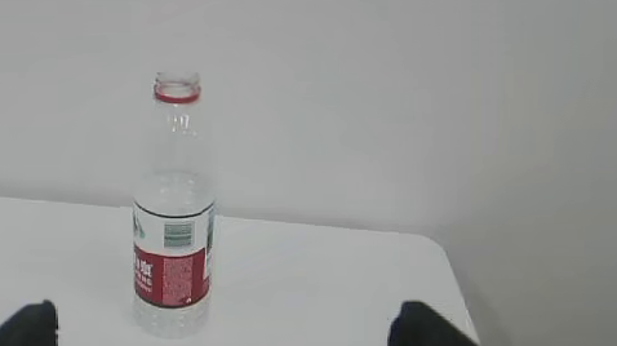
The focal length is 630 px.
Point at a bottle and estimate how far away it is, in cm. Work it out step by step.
Location: (173, 207)
Opposite edges: (134, 203), (213, 206)
Size in the image = sqrt((213 - 134)**2 + (206 - 203)**2) = 79 px
Physical size ~ 5.6 cm
Depth = focal length * physical size / size in the image = 630 * 5.6 / 79 = 44.7 cm
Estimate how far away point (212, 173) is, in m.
0.671
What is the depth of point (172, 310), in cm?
49.6
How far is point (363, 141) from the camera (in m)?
0.640
